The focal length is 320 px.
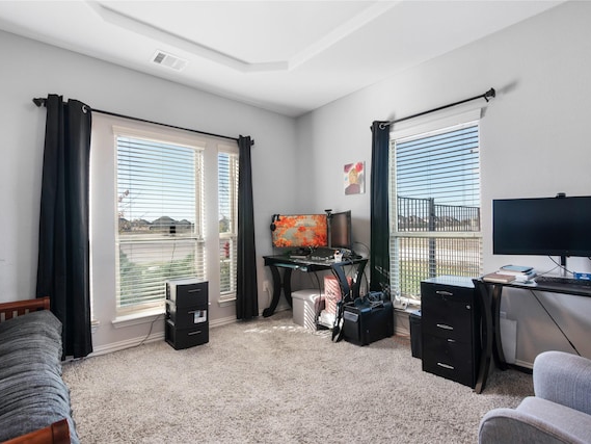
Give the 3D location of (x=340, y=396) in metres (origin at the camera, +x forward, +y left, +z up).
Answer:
(2.12, -0.29, -1.16)

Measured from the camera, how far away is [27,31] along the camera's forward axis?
2457 mm

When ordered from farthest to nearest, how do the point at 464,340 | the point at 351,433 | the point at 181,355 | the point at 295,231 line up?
the point at 295,231 > the point at 181,355 > the point at 464,340 > the point at 351,433

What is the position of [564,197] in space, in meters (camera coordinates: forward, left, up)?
(2.18, -1.79, 0.17)

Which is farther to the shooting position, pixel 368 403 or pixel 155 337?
pixel 155 337

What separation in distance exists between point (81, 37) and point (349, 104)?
106 inches

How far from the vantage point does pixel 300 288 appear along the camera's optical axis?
4.41 metres

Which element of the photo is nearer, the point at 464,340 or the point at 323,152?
the point at 464,340

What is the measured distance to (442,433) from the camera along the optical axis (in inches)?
68.8

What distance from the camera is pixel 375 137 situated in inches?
133

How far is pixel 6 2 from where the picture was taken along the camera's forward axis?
2142 millimetres

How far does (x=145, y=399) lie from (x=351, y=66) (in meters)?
3.27

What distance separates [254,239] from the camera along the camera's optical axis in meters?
3.92

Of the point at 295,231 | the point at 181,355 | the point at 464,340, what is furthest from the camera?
the point at 295,231

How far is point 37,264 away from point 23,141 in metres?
0.99

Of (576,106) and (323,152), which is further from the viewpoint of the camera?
(323,152)

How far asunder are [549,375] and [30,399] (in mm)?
2103

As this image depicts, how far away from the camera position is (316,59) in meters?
3.00

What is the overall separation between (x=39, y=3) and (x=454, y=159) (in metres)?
3.46

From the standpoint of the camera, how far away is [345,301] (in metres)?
3.22

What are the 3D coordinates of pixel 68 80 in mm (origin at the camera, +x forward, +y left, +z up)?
(2711, 1971, 1224)

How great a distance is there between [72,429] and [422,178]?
315 cm

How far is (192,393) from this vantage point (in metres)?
2.17
